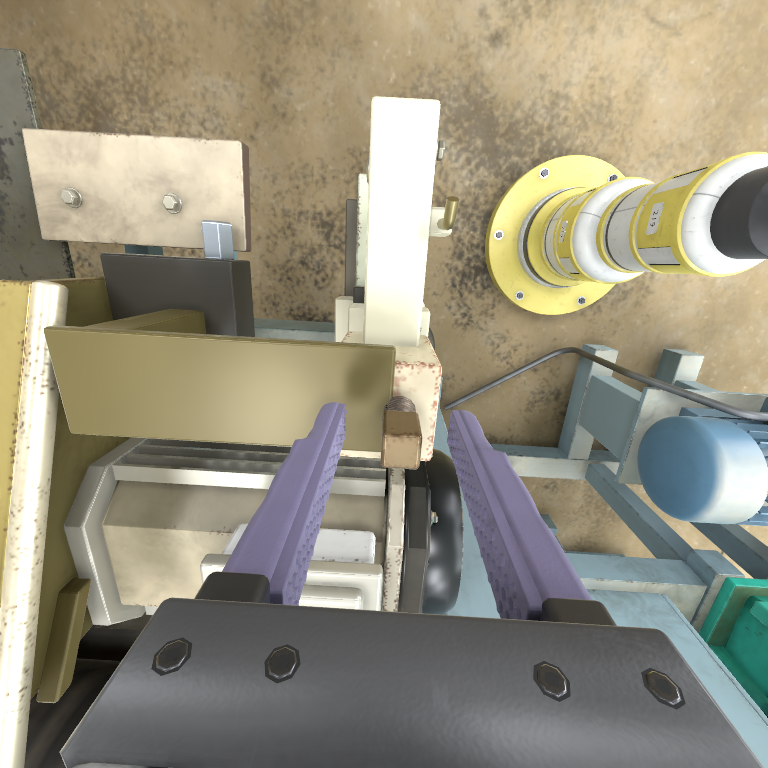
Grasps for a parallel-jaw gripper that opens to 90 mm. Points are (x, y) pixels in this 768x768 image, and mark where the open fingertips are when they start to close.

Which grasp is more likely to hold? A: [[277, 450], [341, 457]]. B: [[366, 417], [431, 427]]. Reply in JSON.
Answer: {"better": "B", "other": "misses"}

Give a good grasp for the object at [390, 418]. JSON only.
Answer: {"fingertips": [[360, 419], [439, 422]]}

